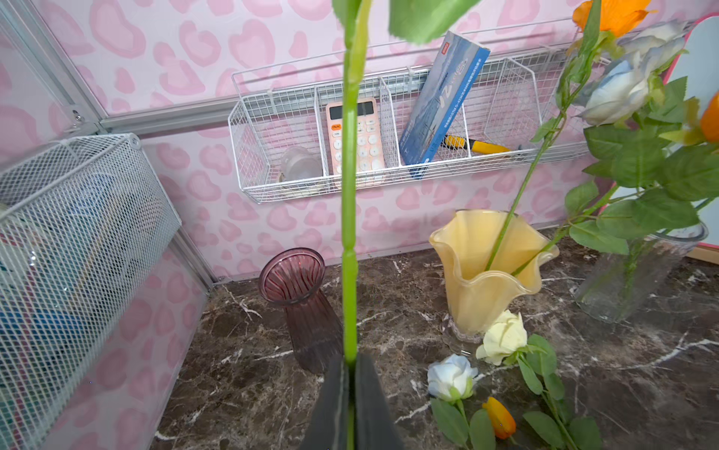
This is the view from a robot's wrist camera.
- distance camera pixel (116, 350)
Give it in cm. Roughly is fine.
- About 45 centimeters.
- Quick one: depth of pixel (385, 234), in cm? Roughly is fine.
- It's roughly 64 centimeters from the lens.
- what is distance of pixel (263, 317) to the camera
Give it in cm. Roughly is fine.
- 57 centimeters.
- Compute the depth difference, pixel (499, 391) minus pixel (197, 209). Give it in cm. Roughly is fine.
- That's about -17 centimeters.
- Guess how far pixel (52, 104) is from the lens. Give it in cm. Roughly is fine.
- 39 centimeters or so.
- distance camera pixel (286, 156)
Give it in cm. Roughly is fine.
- The depth is 42 centimeters.
